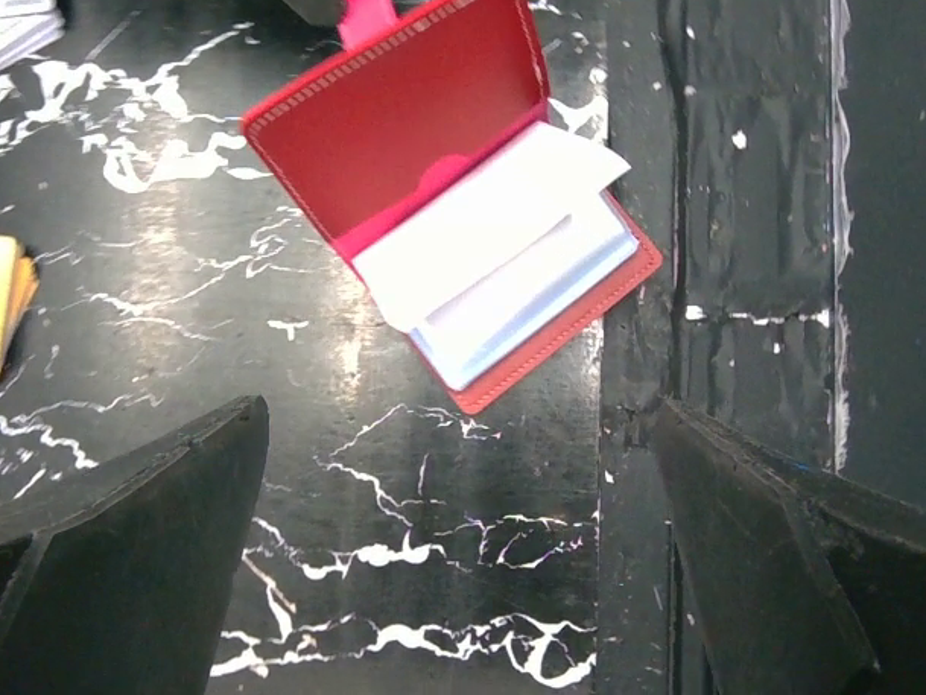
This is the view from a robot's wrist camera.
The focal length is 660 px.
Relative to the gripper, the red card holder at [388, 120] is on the left.
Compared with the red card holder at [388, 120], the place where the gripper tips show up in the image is lower.
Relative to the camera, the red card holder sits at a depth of 22.9cm.
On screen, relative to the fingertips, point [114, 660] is lower.
